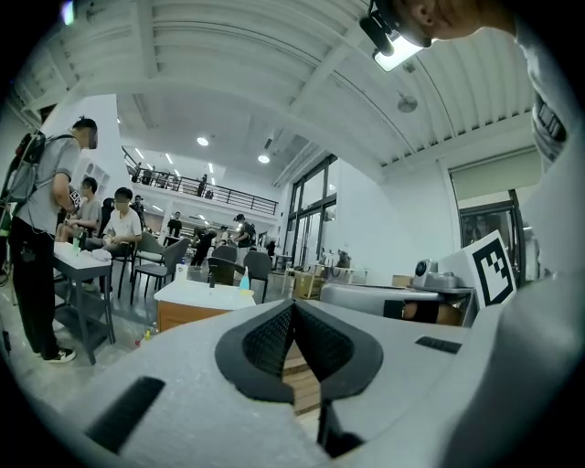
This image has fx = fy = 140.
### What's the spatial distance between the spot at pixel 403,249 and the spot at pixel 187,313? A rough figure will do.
2.6m

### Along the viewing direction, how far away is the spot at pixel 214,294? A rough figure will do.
0.8m

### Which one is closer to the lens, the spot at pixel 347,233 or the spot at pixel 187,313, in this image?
The spot at pixel 187,313

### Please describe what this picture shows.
A wide-angle view past a gripper with dark, textured jaws shows a spacious white room with tables, chairs and several people, with part of a person's face close to the camera at the upper right.

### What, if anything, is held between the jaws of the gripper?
Nothing visible

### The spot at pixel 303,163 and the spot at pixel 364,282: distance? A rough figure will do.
5.1m

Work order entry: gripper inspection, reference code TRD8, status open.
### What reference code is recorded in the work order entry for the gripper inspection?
The recorded reference code is TRD8.

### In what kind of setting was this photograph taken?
It was taken indoors, in a large, high-ceilinged room with white walls and an upper level behind a railing.

